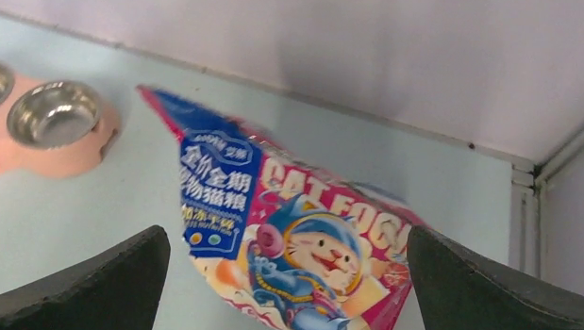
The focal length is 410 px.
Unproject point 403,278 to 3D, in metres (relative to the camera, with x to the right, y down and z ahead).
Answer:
(0.089, 0.091, 0.321)

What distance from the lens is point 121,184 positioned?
0.606 metres

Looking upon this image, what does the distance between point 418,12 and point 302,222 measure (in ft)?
1.191

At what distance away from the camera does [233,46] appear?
706mm

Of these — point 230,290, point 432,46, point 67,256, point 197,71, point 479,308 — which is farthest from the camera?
point 197,71

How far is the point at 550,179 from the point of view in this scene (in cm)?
66.6

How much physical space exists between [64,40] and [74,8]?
6.4 cm

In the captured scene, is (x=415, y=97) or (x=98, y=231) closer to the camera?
(x=98, y=231)

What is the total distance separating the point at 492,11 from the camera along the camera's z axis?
52.5 cm

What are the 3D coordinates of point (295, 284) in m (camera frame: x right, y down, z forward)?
(0.004, 0.118, 0.396)

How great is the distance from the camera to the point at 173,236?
56.5 cm

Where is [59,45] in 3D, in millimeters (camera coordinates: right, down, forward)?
(-434, -223, 761)

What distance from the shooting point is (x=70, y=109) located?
25.80 inches

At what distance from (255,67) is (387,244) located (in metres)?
0.489

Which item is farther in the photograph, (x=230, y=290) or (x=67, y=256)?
(x=67, y=256)

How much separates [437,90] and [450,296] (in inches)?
23.13

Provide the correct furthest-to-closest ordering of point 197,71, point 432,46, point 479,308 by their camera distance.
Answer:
1. point 197,71
2. point 432,46
3. point 479,308

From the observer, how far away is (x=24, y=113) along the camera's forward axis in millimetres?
615

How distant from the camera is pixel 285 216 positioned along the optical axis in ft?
1.177

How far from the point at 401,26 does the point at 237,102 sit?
295mm

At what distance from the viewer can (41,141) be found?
625mm

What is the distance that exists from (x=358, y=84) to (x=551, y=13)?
278 millimetres
